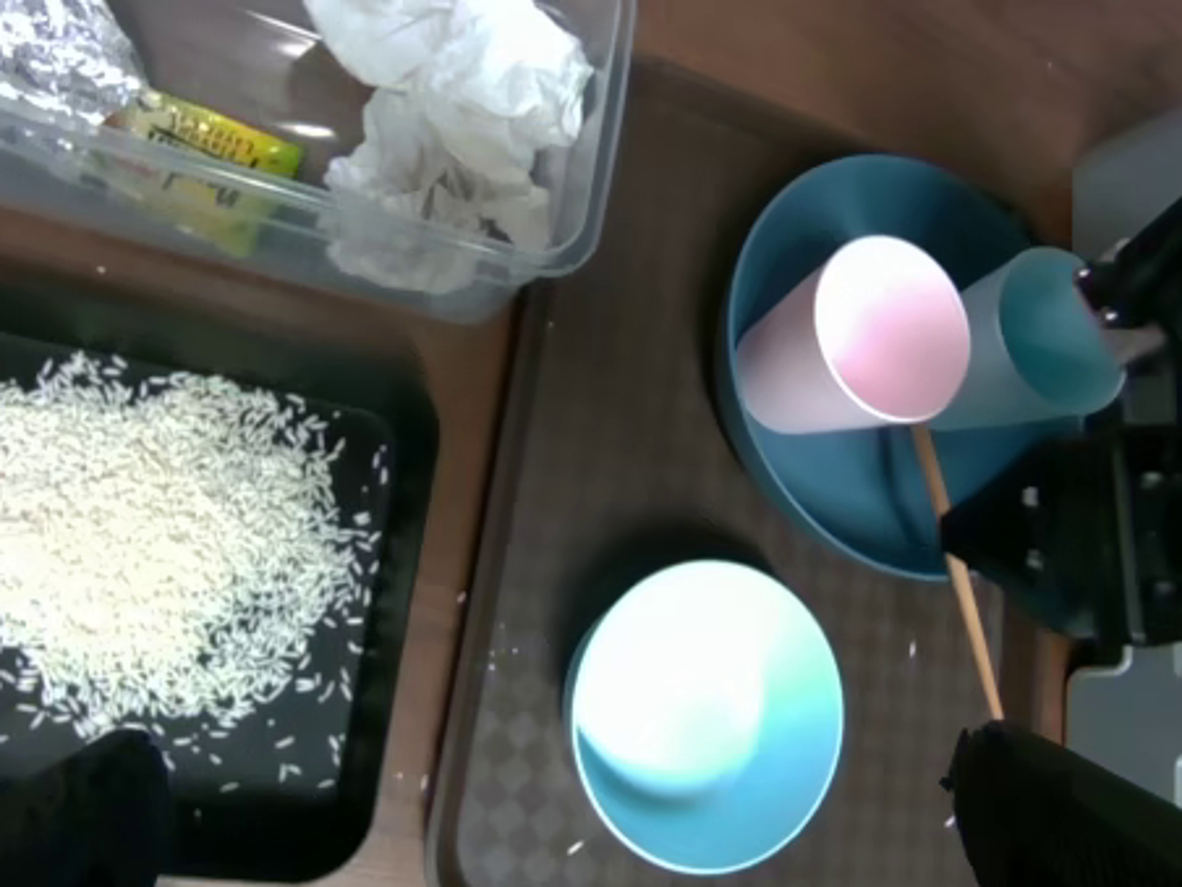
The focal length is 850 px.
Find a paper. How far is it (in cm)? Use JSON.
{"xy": [472, 64], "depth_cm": 32.3}
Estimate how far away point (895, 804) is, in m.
0.405
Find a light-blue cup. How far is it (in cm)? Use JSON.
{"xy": [702, 684], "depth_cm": 37.4}
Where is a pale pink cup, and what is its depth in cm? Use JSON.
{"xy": [853, 351], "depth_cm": 34.9}
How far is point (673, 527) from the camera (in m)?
0.390
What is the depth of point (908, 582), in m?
0.427
